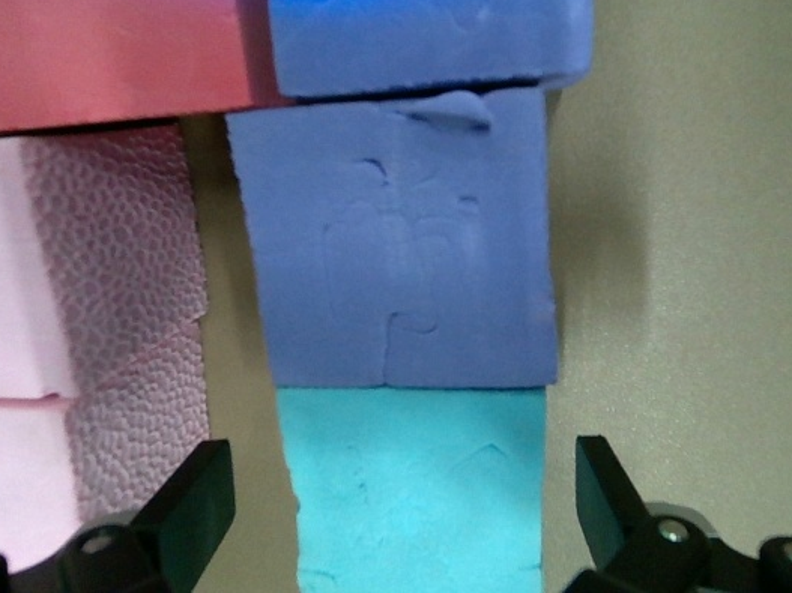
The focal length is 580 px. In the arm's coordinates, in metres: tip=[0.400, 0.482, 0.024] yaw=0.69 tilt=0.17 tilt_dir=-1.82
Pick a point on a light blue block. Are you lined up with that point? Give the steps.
Light blue block: at (418, 490)
Spot straight below the gripper: (405, 446)
Gap right in the picture: about 0.010 m
Gap up in the picture: about 0.012 m (as if seen from straight overhead; perspective puts the point's pixel below the landing spot)
Picture right, in the arm's axes = (cos(yaw), sin(yaw)) = (cos(0.69), sin(0.69)) = (0.771, 0.637)
Picture up, in the arm's axes = (-sin(yaw), cos(yaw)) = (-0.637, 0.771)
Move = gap right * picture right + gap up * picture up = 0.010 * (0.771, 0.637) + 0.012 * (-0.637, 0.771) = (0.000, 0.016) m
Target = tip + move = (0.400, 0.482) + (0.000, 0.016) = (0.400, 0.498) m
Distance to move = sqrt(0.000^2 + 0.016^2) = 0.016 m
Lined up (within 0.02 m)? 0.016 < 0.02, so yes
